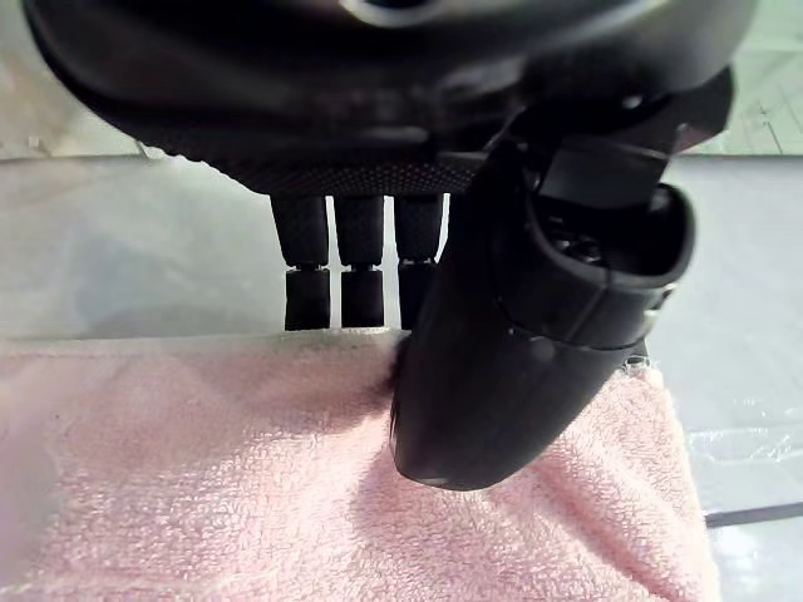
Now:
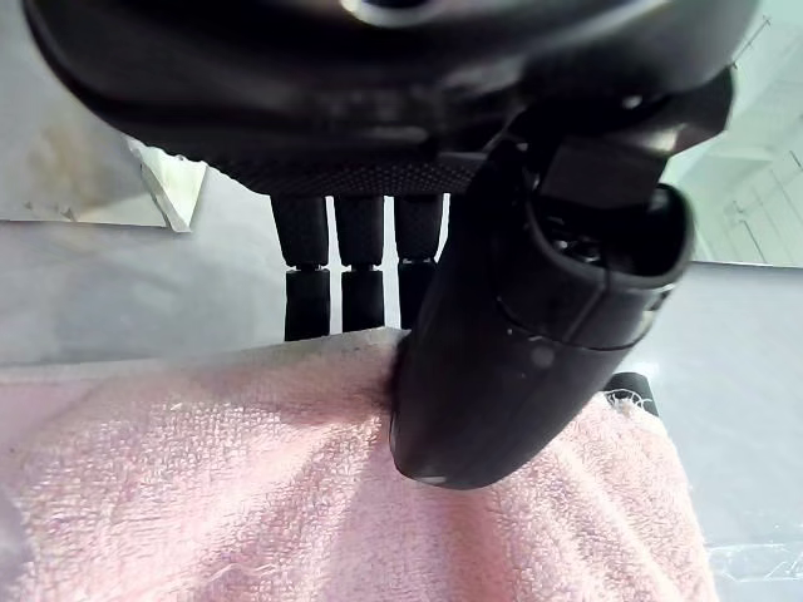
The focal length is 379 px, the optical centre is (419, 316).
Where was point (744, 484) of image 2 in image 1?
[732, 376]
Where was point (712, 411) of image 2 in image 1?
[704, 309]
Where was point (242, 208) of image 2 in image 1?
hidden
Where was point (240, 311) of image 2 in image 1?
[225, 237]
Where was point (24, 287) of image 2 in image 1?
[12, 227]
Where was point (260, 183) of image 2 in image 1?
on the gripper
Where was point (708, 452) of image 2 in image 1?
[697, 347]
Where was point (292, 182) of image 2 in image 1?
on the gripper
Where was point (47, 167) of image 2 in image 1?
[9, 98]
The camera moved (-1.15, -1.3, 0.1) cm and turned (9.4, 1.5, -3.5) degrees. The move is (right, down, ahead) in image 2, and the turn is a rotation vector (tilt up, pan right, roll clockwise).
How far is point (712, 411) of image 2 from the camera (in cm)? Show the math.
Same point in image 1: (704, 309)
Lens distortion: small
Without the rotation = (704, 309) rotated by (-9.4, -1.5, 3.5) degrees = (691, 388)
Disparity in y = 388 − 411 = -23 px
Pixels from centre = 388 − 316 = 72 px
Depth = (focal length × move down − pixels from centre × move ahead) / disparity = (379 × (-1.3) − 72 × 0.1) / (-23) = (-492.7 − 7.2) / (-23) = -499.9 / (-23) = 21.7 cm
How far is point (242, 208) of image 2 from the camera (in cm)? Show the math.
Same point in image 1: hidden, so can't triangulate
Depth ≈ 24.9 cm
